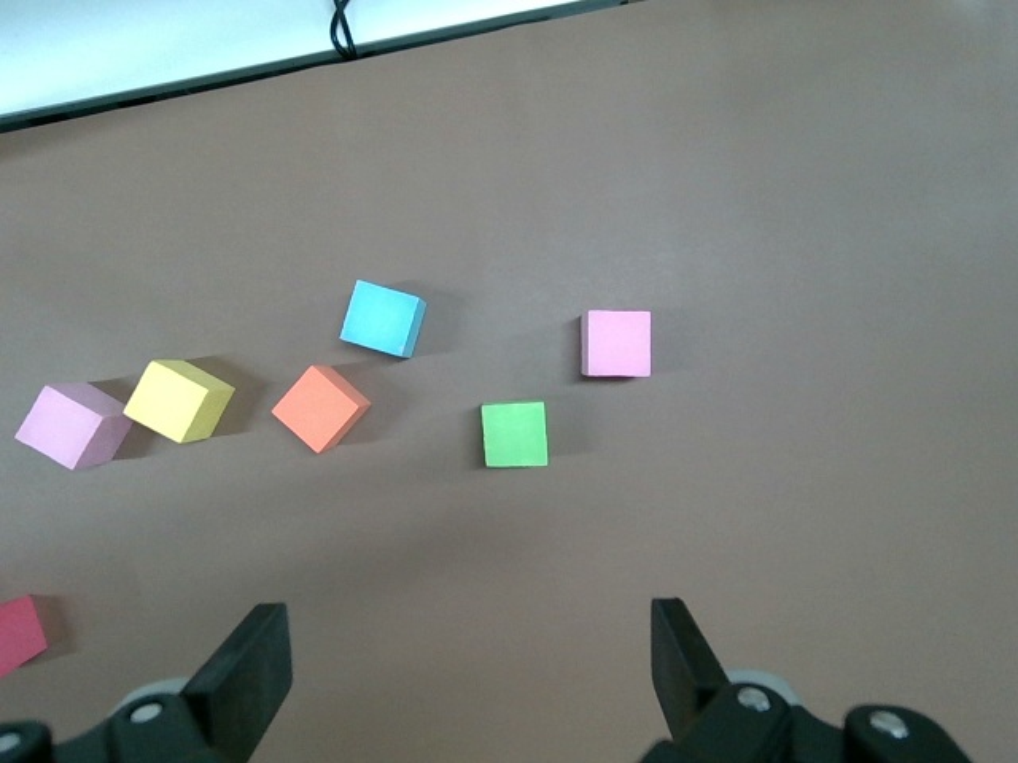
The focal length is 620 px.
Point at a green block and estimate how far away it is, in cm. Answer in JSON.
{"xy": [514, 428], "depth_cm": 57.9}
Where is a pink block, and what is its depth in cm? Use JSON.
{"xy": [616, 334], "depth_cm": 57.8}
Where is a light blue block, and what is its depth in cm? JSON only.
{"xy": [384, 318], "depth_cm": 57.8}
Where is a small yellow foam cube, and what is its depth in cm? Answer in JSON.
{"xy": [178, 401], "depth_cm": 57.7}
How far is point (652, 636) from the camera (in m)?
0.150
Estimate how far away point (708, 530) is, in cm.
64.3
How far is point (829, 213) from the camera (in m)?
0.634
